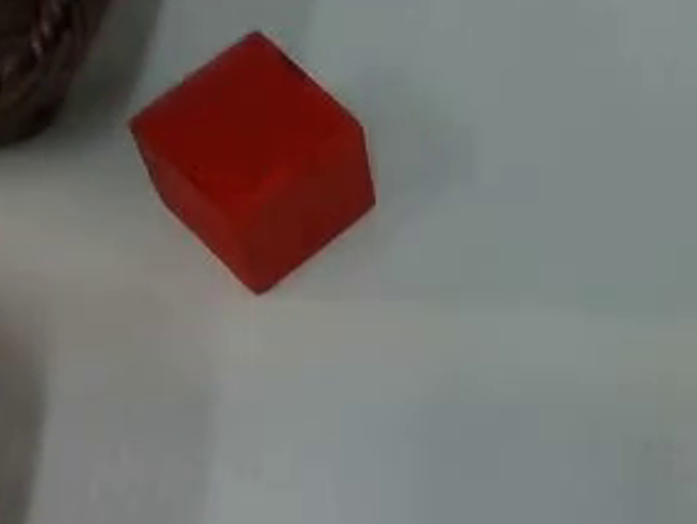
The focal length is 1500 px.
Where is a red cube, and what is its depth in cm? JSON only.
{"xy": [255, 159], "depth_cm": 43.9}
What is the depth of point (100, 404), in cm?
45.5
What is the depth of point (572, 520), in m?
0.437
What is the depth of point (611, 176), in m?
0.490
